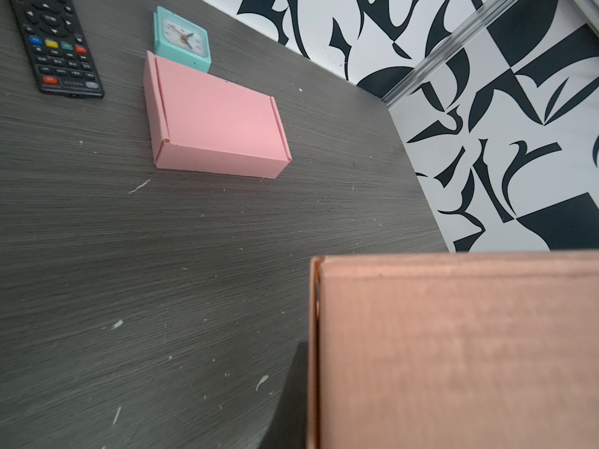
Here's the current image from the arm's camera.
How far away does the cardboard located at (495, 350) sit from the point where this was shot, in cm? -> 5.1 centimeters.
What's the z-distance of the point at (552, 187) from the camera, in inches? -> 20.7 inches.
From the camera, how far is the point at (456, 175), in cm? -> 67.7 centimeters.
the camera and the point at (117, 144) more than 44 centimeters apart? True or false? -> False.
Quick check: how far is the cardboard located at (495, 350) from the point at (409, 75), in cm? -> 88.3 centimeters.
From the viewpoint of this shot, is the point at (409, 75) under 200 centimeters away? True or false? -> True.
